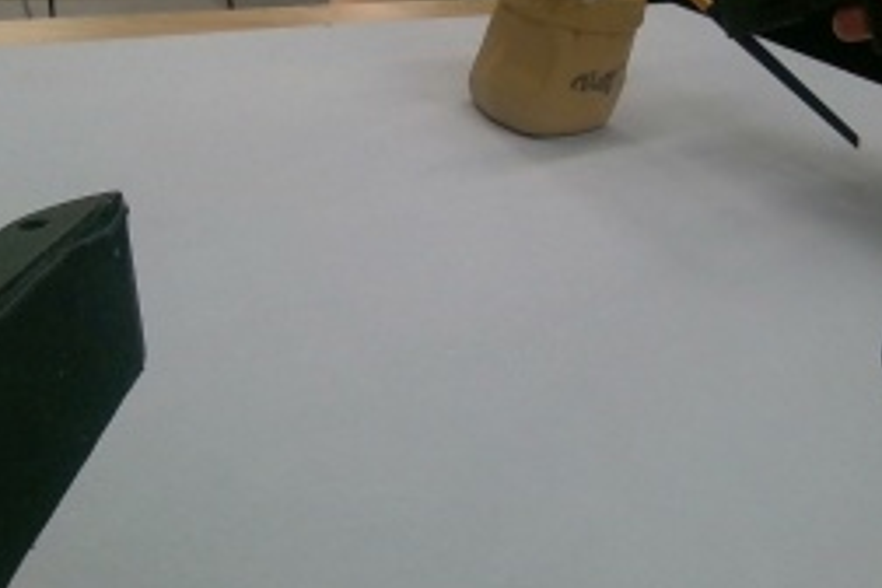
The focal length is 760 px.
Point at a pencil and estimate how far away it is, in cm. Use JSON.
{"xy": [761, 54], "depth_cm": 42.1}
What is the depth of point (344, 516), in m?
0.186
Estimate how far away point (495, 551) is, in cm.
18.5
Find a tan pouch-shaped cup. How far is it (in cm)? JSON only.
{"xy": [561, 40], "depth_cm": 37.7}
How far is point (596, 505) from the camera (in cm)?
20.1
